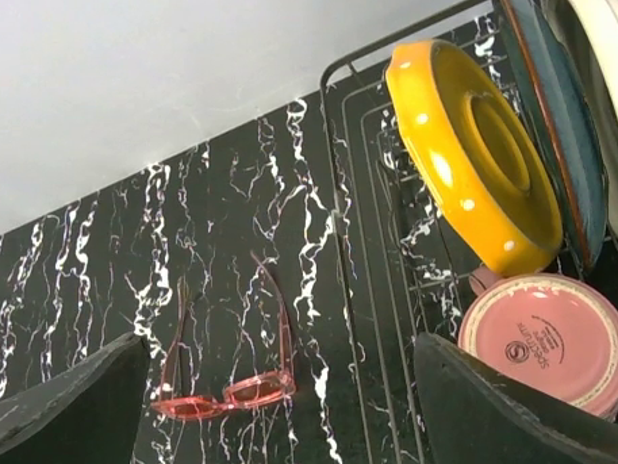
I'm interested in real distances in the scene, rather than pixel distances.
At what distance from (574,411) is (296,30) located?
56.9cm

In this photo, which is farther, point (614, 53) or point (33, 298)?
point (33, 298)

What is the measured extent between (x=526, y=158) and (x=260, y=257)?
295 millimetres

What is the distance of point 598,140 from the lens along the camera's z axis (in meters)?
0.285

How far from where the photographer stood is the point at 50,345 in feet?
2.176

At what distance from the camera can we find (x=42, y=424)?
0.071 meters

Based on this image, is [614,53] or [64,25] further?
[64,25]

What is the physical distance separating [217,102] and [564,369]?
525 mm

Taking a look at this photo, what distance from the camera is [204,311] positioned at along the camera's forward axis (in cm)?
56.9

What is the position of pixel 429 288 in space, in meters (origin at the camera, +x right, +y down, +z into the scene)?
(0.105, 0.050, 0.466)

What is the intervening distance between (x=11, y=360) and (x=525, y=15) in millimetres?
716

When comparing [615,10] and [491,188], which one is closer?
[615,10]

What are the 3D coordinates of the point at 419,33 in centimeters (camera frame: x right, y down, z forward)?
(11.9, -21.3, 58.3)

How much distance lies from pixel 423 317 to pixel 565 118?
0.233 meters

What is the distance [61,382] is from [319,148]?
1.667 ft

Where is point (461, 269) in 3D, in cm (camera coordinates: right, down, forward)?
(13.1, 3.3, 46.0)

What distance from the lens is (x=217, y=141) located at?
662mm

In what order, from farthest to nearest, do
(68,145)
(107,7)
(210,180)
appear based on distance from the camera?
(68,145) → (210,180) → (107,7)

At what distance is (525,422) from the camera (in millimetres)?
71

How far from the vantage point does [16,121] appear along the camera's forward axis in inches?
25.96

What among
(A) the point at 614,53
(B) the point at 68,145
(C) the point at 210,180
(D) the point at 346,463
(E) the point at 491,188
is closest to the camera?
(A) the point at 614,53

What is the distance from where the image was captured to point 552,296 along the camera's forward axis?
289 millimetres

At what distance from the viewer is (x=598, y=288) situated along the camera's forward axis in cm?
40.0
